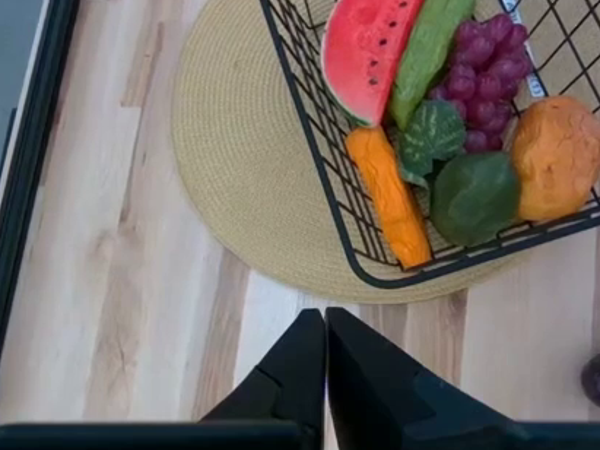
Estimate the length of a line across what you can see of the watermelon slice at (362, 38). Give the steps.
Actual span: about 6.4 cm
Edges: (327, 26), (401, 53)
Apparent span = sqrt((401 - 327)^2 + (53 - 26)^2) = 79 px
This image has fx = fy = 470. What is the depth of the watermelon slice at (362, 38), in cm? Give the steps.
Depth = focal length * actual span / apparent span = 470 * 6.4 / 79 = 38.1 cm
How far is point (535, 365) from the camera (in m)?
0.345
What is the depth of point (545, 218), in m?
0.331
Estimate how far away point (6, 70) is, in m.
1.585
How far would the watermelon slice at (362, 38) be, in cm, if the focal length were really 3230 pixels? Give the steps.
Depth = focal length * actual span / apparent span = 3230 * 6.4 / 79 = 261.7 cm
